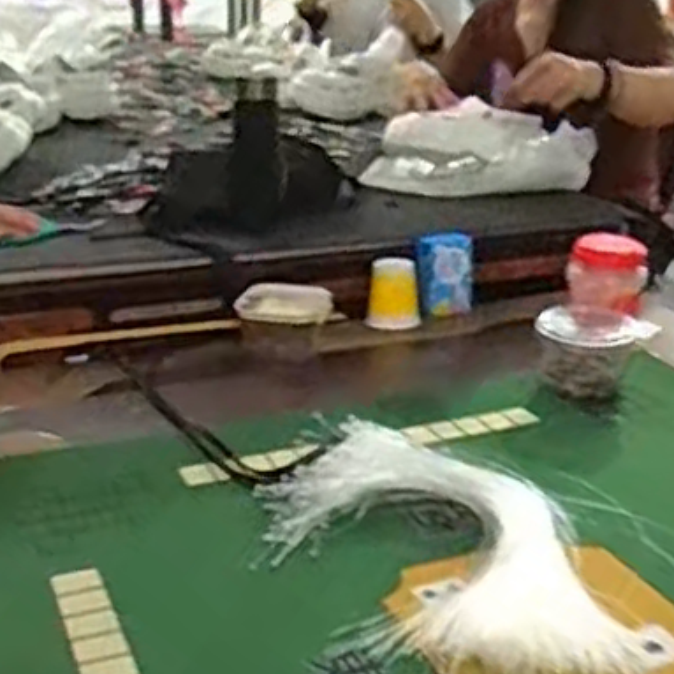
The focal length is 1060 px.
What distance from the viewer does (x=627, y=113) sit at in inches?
63.29

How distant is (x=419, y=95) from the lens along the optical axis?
1619 mm

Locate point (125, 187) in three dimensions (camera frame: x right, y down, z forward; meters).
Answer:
(-0.288, -0.204, 1.454)

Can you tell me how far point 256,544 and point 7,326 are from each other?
0.496 m

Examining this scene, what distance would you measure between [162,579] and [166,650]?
0.068 metres

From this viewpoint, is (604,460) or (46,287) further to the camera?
(46,287)

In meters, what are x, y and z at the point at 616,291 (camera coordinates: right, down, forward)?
(0.332, -0.054, 1.273)

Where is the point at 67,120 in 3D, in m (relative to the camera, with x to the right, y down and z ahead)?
(-0.458, -0.368, 1.816)

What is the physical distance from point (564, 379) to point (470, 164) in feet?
1.424

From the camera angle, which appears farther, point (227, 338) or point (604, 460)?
point (227, 338)

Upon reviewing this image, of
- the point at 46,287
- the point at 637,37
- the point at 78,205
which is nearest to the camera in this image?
the point at 46,287

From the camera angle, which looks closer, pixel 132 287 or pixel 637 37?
pixel 132 287

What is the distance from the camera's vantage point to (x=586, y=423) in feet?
3.644

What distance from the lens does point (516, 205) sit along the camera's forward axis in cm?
158.1

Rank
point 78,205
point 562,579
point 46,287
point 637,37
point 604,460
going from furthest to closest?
point 637,37
point 78,205
point 46,287
point 604,460
point 562,579

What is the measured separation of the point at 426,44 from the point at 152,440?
4.995 feet

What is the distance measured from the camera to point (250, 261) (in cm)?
133.2

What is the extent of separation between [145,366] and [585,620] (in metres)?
0.640

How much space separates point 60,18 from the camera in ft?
7.692

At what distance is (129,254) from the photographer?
4.330 feet

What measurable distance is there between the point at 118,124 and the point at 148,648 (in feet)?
3.854

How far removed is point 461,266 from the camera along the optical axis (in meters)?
1.385
